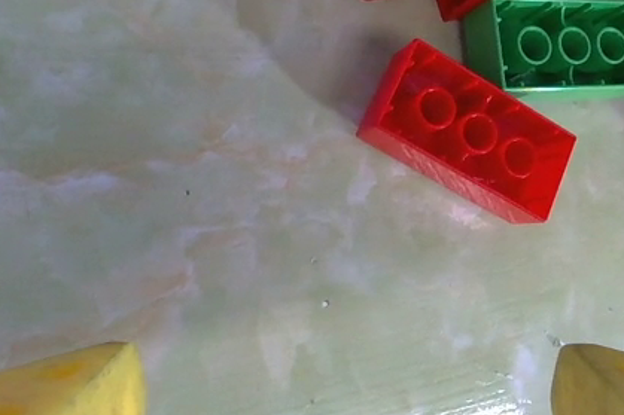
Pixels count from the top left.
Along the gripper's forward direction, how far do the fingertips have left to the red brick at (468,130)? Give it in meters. 0.099 m
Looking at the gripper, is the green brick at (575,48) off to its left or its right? Right
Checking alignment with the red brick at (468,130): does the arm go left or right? Right
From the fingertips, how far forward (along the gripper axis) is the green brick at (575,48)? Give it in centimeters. 12.7 cm
